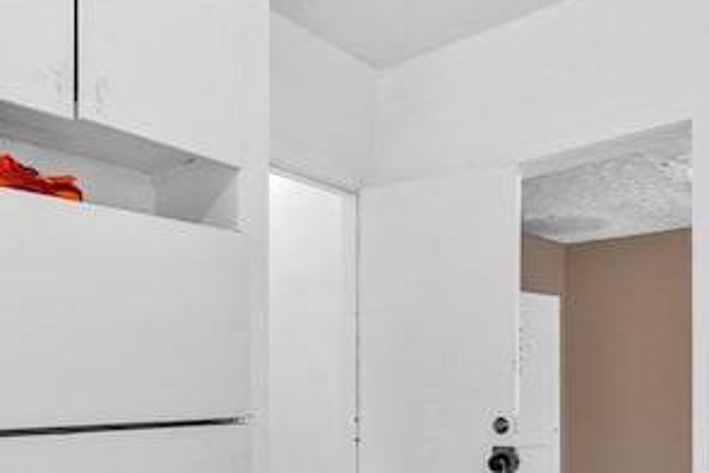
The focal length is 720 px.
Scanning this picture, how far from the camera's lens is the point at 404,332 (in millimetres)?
3187

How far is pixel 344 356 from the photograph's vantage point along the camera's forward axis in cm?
346

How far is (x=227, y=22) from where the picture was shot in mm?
2429

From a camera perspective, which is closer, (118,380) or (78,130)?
(118,380)

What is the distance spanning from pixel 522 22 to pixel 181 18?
1448 mm

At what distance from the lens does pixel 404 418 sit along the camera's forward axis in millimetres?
3129

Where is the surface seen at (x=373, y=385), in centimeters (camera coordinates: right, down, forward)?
(9, 68, 327)

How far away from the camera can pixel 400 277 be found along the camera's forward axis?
3242mm

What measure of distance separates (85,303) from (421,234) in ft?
5.54

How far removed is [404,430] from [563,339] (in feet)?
12.9

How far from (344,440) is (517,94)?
176cm

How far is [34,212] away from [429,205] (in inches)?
69.6

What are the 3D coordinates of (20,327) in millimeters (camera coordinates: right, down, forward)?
(-664, 203, 1667)

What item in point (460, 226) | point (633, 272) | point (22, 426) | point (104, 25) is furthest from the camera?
point (633, 272)

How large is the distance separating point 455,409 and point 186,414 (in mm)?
1377

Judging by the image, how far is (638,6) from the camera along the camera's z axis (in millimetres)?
2706

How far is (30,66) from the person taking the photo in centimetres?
203

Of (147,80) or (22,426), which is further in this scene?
(147,80)

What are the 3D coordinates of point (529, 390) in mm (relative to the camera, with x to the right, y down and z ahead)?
(1486, 1306, 5901)

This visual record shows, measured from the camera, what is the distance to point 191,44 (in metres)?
2.33

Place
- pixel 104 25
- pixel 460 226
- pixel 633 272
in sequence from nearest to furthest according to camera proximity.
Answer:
pixel 104 25, pixel 460 226, pixel 633 272

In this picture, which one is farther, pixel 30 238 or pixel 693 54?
pixel 693 54

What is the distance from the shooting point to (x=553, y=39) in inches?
118
